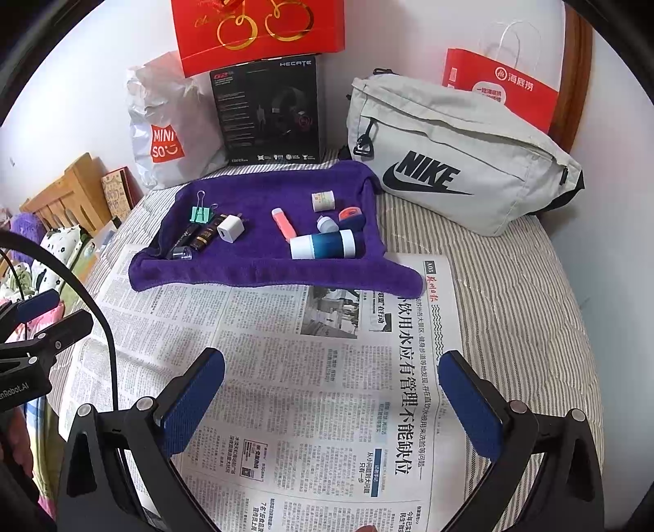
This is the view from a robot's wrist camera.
Seen from the camera, the spot at pixel (420, 360) lies at a depth of 23.8 centimetres.
Out of the spot at pixel (197, 125) and the spot at pixel (249, 309), the one further from the camera is the spot at pixel (197, 125).
From where the picture was taken, the spot at pixel (375, 290) is about 29.1 centimetres away.
The distance from the spot at pixel (249, 309) to the spot at pixel (278, 165) is 34.7 centimetres.
The camera depth at the spot at pixel (186, 468) is 16.4 centimetres.
